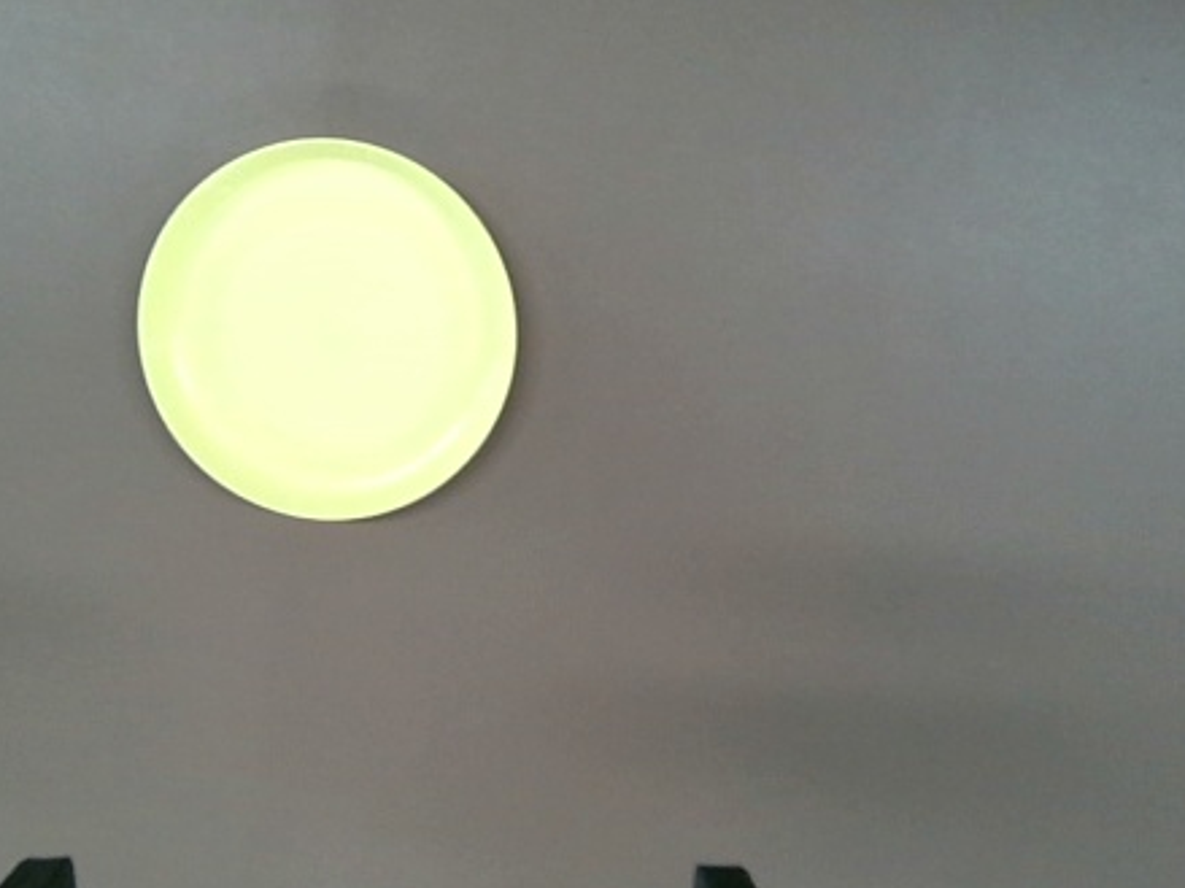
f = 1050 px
### For a 500mm opening, is the yellow plate narrow enough? Return a boolean.
True

### Find the distance between the yellow plate and the camera. In millimetres, please. Leave out the unit.
524

